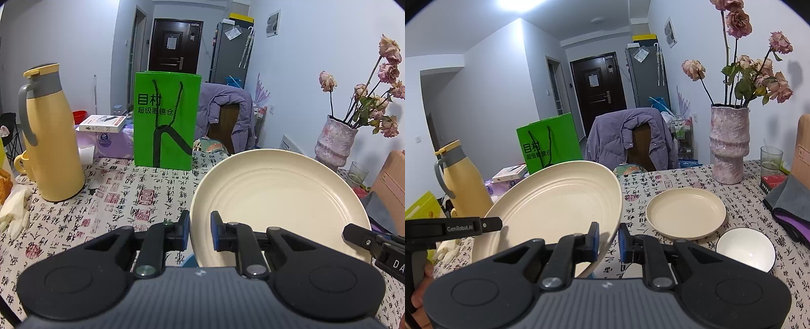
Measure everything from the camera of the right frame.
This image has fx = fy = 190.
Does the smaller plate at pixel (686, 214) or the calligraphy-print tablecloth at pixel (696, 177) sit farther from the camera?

the calligraphy-print tablecloth

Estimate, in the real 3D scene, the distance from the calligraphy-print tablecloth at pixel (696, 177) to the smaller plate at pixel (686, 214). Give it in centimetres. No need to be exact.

about 22 centimetres

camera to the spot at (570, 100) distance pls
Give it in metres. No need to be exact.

about 4.36 metres

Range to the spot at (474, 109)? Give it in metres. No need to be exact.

about 2.64 metres

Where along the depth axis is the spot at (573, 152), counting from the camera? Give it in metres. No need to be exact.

about 0.60 metres

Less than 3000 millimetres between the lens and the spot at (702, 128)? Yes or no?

yes

